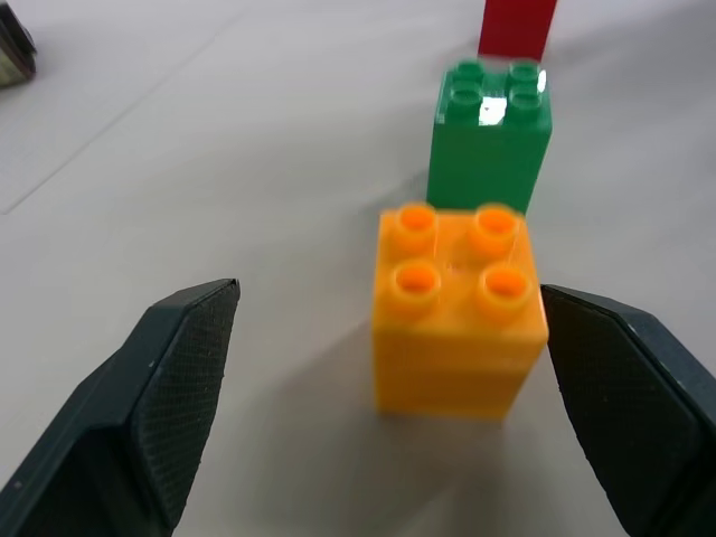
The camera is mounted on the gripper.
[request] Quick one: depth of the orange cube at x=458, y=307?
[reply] 8.0 centimeters
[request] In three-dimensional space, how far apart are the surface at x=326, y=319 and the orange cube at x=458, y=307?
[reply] 4.9 centimeters
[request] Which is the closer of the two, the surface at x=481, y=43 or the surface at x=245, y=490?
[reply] the surface at x=245, y=490
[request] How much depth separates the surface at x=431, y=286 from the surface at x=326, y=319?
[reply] 4.3 centimeters
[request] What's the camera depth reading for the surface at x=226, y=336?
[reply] 9.2 centimeters
